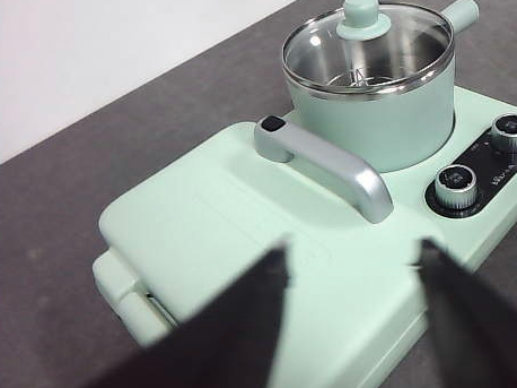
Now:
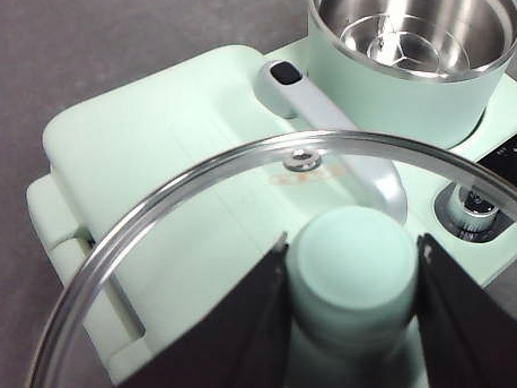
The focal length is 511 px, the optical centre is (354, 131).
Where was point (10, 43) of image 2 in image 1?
[67, 181]
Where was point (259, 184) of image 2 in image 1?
[269, 212]
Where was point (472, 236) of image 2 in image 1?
[463, 213]
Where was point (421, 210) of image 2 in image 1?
[413, 207]
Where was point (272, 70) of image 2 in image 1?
[262, 125]
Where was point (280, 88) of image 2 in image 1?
[270, 135]
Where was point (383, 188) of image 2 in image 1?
[363, 181]
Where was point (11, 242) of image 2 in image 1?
[88, 327]
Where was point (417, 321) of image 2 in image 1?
moved
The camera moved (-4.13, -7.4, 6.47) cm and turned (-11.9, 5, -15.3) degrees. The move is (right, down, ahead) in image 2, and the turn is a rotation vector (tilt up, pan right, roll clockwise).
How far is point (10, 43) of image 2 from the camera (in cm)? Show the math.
Same point in image 1: (67, 181)
Lens distortion: small
Without the rotation = (67, 181) rotated by (11.9, -5, 15.3) degrees = (11, -14)
Parallax in y = -14 - 43 = -57 px
Pixels from centre = -14 - 131 = -145 px
Depth = (focal length · move down - pixels from centre · move ahead) / parallax = (511 · (-7.4) - (-145) · 6.47) / (-57) = (-3781.4 - (-938.15)) / (-57) = -2843.25 / (-57) = 49.9 cm
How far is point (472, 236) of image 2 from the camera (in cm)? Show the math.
Same point in image 1: (463, 213)
Lens distortion: small
Without the rotation = (463, 213) rotated by (11.9, -5, 15.3) degrees = (405, 126)
Parallax in y = 126 - 236 = -110 px
Pixels from centre = 126 - 131 = -5 px
Depth = (focal length · move down - pixels from centre · move ahead) / parallax = (511 · (-7.4) - (-5) · 6.47) / (-110) = (-3781.4 - (-32.35)) / (-110) = -3749.05 / (-110) = 34.1 cm
